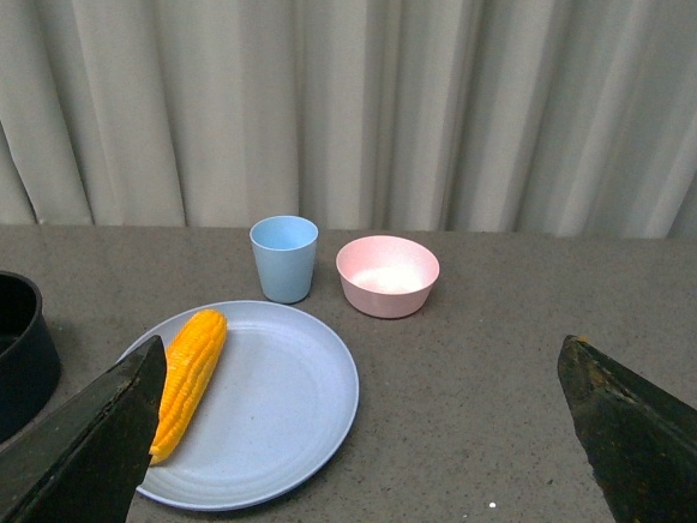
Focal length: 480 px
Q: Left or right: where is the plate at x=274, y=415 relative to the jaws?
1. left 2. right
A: 1. left
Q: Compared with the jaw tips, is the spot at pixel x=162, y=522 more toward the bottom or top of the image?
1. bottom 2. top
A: 1. bottom
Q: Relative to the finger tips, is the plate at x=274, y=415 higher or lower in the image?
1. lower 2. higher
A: 1. lower
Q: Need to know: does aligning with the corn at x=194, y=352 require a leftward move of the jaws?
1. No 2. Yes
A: 2. Yes
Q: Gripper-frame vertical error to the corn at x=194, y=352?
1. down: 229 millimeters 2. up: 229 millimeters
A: 1. down: 229 millimeters
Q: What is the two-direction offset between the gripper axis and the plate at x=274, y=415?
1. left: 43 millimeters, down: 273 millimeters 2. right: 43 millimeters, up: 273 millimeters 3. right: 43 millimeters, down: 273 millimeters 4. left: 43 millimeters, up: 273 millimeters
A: 1. left: 43 millimeters, down: 273 millimeters
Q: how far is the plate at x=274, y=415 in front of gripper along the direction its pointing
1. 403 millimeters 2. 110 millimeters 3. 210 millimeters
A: 3. 210 millimeters
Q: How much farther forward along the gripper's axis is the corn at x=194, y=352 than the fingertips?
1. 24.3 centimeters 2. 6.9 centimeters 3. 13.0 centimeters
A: 1. 24.3 centimeters
